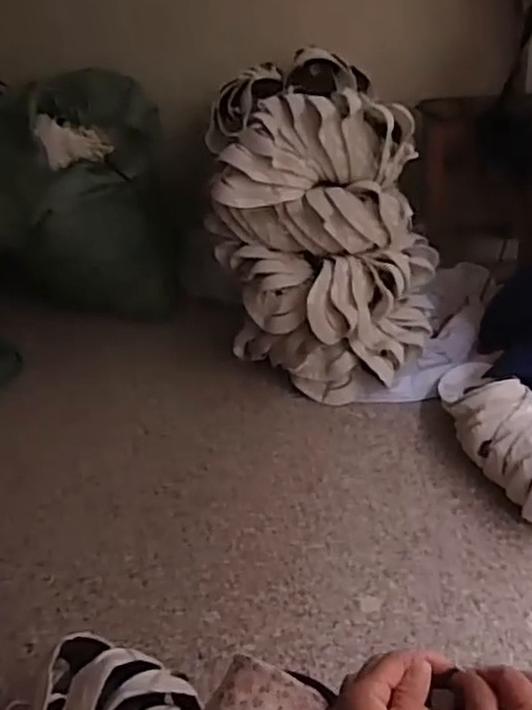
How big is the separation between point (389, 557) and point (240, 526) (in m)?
0.27

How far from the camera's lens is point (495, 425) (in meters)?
1.18

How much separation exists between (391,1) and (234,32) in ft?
1.72

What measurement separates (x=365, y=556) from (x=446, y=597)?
15.4cm

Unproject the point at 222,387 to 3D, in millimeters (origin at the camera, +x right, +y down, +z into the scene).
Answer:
(-94, 77, 1576)

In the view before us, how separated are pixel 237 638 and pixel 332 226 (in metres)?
0.84

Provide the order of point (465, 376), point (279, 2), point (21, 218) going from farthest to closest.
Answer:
point (279, 2), point (21, 218), point (465, 376)

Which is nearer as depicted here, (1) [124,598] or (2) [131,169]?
(1) [124,598]

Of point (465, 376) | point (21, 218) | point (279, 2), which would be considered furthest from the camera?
point (279, 2)

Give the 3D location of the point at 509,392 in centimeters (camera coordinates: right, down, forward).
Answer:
(45.7, 7.2, 126.2)

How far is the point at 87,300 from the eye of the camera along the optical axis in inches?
72.54

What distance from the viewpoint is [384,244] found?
4.915 feet

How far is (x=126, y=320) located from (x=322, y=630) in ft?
3.60

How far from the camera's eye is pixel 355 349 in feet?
4.81

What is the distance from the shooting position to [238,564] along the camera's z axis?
3.779ft

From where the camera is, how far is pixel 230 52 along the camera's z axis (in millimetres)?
2314

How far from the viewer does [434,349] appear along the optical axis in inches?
61.02

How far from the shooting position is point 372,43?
208.8 centimetres

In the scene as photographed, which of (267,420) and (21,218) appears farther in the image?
(21,218)

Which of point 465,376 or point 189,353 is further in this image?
point 189,353

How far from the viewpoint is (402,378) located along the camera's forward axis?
1.49m

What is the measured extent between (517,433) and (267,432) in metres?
0.52

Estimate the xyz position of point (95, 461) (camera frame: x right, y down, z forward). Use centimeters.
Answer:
(-34.0, 21.9, 141.1)
